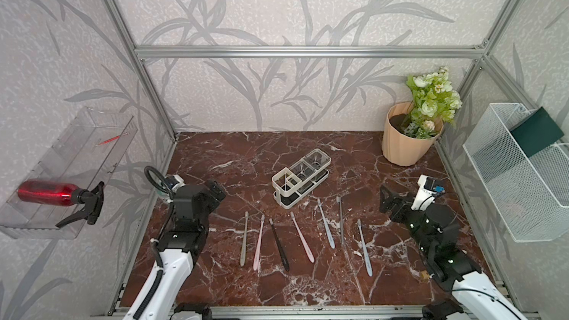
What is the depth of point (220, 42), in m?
0.95
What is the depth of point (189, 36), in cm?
94.1
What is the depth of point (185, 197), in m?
0.61
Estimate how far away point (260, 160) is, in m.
1.15
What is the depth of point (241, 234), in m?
0.94
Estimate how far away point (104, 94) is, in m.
0.85
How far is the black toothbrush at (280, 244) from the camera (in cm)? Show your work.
Edges: (270, 217), (289, 270)
Real span ≈ 18.1 cm
Span in the image = √((289 − 270)² + (270 − 217)²) = 56 px
Focal length ≈ 280 px
Depth = focal length × real span / span in the image = 280 × 18.1 / 56 = 90.5 cm
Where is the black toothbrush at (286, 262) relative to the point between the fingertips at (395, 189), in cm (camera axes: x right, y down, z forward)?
-31.3, 23.6, 7.1
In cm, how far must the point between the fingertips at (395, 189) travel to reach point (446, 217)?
21.6
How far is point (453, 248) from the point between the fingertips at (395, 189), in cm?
22.2
